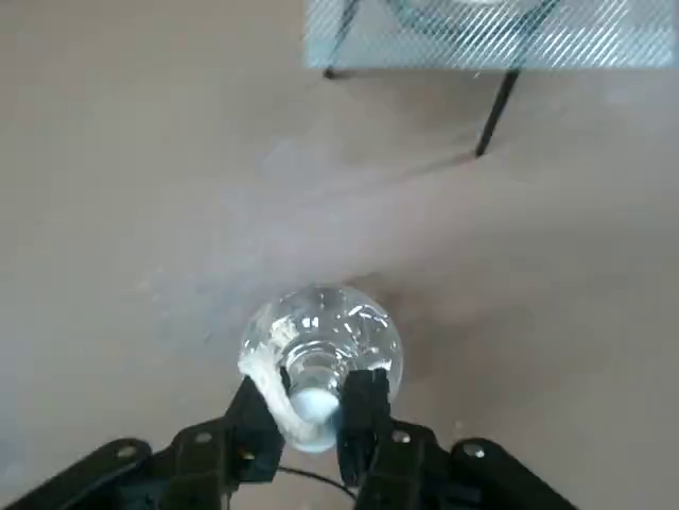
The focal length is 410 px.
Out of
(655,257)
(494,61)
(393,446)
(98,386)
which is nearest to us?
(393,446)

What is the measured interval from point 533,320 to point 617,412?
3.35 inches

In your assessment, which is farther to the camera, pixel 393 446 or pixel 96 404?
pixel 96 404

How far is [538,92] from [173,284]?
282 mm

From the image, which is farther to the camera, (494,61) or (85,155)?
(85,155)

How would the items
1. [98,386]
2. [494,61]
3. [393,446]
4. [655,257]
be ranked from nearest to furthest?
[393,446], [494,61], [655,257], [98,386]

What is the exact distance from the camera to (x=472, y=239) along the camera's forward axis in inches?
10.91

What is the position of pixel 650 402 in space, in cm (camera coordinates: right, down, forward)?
(20.8, 9.6, 27.4)

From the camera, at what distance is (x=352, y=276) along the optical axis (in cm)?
28.2

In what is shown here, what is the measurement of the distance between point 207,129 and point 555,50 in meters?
0.221

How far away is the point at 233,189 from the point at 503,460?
0.241m

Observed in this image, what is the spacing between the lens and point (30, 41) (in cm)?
29.0

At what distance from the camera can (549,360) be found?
10.89 inches

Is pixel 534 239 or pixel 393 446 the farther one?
pixel 534 239

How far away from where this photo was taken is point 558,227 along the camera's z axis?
274 millimetres

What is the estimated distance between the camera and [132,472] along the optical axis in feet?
0.295

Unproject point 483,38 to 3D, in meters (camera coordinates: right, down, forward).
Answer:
(0.052, -0.081, 0.149)

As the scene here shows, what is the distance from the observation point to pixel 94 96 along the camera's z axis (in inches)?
11.36

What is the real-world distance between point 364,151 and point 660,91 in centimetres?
19.9

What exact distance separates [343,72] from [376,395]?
9.02 inches

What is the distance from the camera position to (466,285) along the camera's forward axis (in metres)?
0.278

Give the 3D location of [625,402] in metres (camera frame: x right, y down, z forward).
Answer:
(0.191, 0.096, 0.275)

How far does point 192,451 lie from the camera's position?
0.094 m
